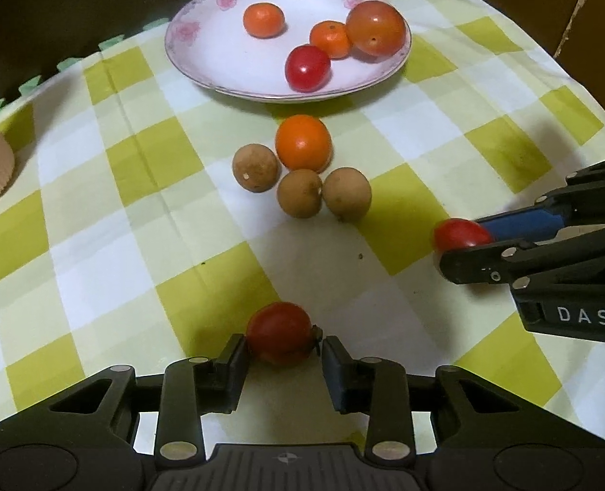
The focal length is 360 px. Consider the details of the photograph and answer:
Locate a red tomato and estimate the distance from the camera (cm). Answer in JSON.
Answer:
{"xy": [280, 333], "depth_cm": 13.8}

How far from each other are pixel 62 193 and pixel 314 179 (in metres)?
0.164

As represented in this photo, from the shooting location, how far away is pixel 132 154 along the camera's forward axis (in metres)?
0.212

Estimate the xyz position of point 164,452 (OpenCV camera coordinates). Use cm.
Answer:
(-2.6, 4.0, 5.7)

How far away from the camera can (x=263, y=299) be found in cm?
17.6

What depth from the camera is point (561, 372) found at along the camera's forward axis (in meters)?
0.160

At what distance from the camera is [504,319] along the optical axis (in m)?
0.175

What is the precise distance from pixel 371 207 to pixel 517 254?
0.092 meters

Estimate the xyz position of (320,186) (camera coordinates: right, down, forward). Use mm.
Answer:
(9, -31, 187)

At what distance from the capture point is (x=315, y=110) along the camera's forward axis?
23.0 centimetres

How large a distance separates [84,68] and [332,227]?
26.3 cm

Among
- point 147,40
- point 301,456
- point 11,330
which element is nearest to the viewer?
point 301,456

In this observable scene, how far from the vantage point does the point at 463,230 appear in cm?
17.1

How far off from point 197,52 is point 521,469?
29.0cm

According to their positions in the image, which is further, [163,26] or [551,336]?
[163,26]

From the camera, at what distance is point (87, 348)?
158 mm

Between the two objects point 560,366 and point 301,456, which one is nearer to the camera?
point 301,456

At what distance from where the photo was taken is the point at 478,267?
0.150 metres

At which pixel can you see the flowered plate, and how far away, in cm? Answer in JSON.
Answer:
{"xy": [201, 51], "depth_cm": 23.8}
